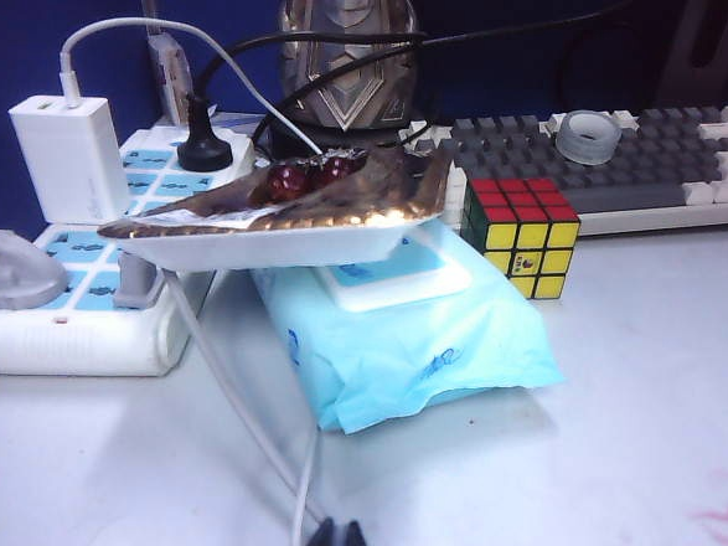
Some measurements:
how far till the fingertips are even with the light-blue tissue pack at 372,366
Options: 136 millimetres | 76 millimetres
136 millimetres
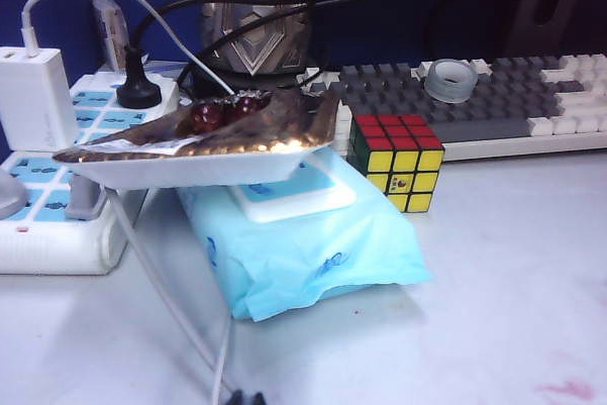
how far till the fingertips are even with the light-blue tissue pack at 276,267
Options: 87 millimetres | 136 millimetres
136 millimetres
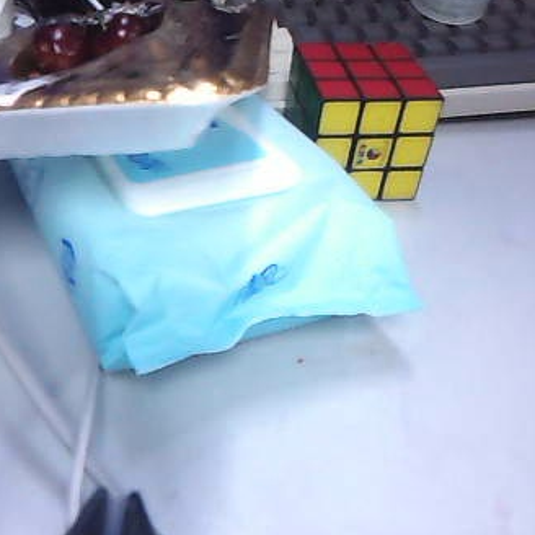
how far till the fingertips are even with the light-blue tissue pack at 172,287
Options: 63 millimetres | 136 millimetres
136 millimetres
